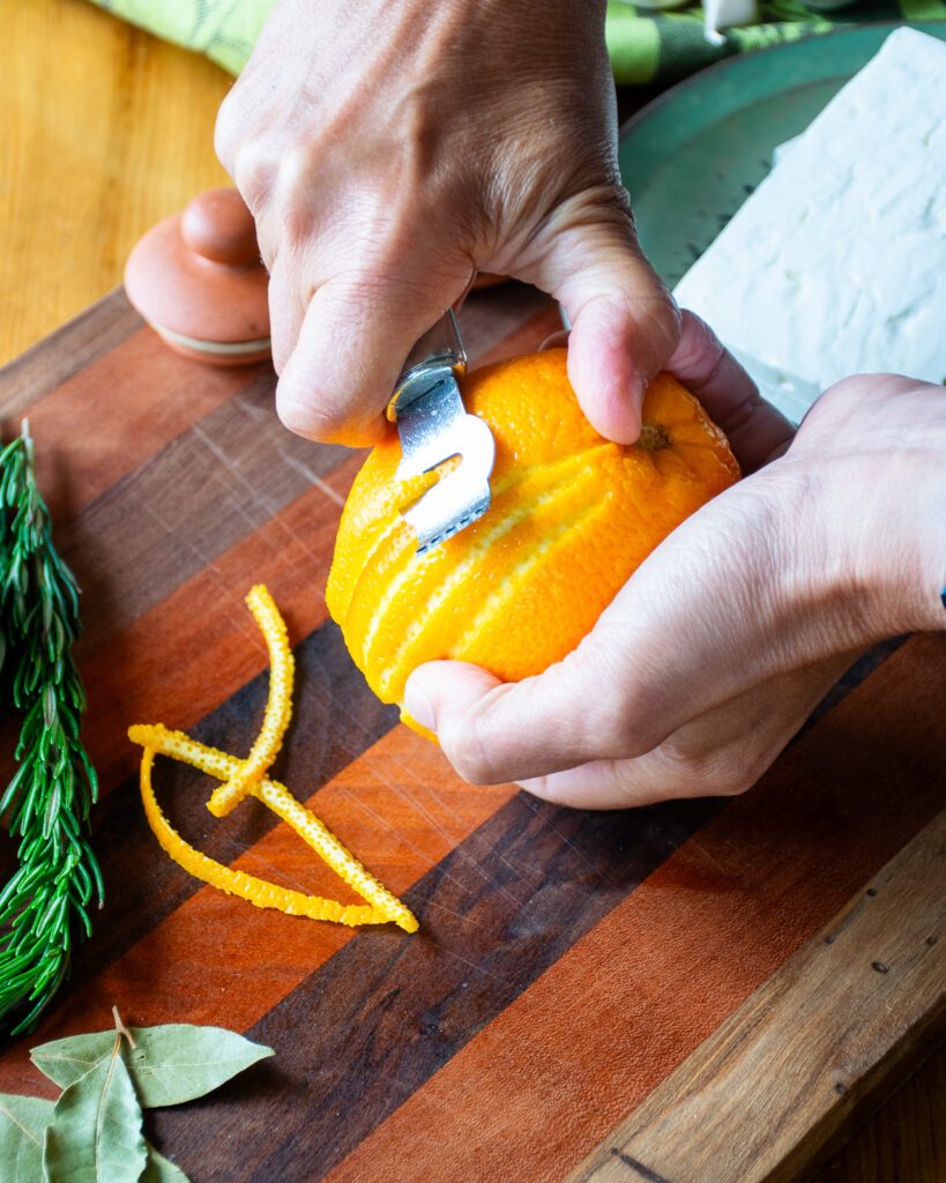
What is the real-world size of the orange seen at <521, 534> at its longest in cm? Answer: approximately 8.1 centimeters
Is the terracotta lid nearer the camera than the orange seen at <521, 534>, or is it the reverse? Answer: the orange
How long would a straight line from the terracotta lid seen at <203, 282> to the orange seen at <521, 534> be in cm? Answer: approximately 15.0 centimeters
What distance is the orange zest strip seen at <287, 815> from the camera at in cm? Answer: approximately 39.6 centimeters
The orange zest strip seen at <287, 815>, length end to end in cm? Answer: approximately 7.5 centimeters
